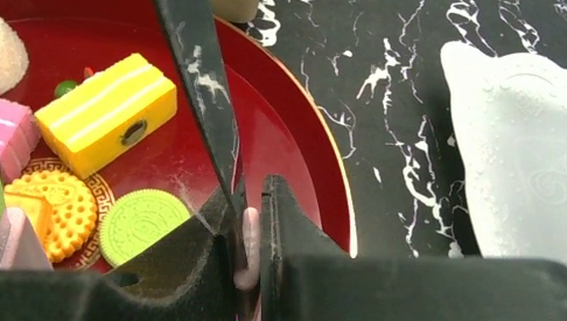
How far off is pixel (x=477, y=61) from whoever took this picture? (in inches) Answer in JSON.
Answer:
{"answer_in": 13}
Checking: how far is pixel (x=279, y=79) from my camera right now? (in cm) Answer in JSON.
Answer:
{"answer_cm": 29}
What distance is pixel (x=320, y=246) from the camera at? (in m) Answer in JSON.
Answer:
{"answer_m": 0.09}
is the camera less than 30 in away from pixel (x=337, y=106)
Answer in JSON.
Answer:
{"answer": true}
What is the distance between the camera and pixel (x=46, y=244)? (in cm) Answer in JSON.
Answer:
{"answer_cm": 23}
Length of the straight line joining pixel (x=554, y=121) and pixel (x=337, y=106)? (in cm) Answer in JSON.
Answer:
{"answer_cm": 15}
